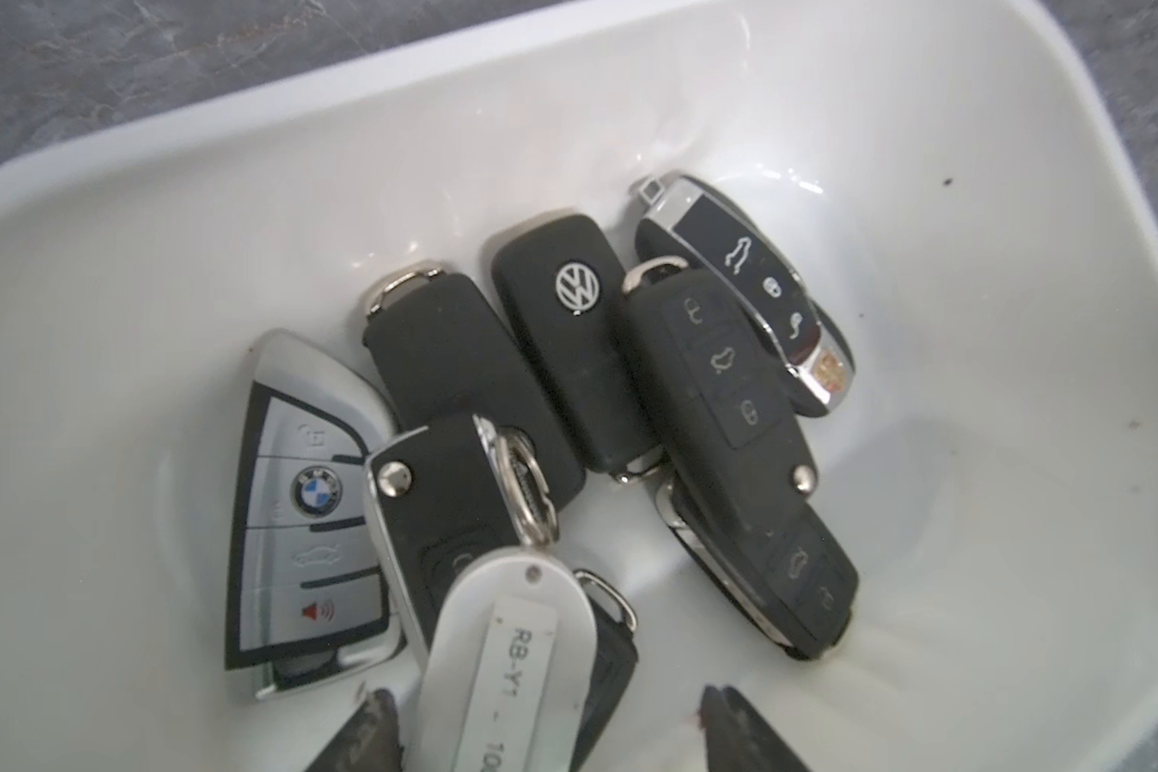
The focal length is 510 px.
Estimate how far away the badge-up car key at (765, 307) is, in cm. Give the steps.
True size ~ 8.5 cm
Edge pixels: (640, 185), (848, 389)
Size in pixels = sqrt((848 - 640)**2 + (389 - 185)**2) = 291 px
Depth = focal length * true size / size in pixels = 510 * 8.5 / 291 = 14.9 cm
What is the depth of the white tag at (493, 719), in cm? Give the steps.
True size ~ 1.2 cm
Edge pixels: (466, 714), (534, 727)
Size in pixels = sqrt((534 - 466)**2 + (727 - 714)**2) = 69 px
Depth = focal length * true size / size in pixels = 510 * 1.2 / 69 = 8.9 cm
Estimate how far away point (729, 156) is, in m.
0.16
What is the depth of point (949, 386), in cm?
17.3
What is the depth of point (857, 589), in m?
0.17
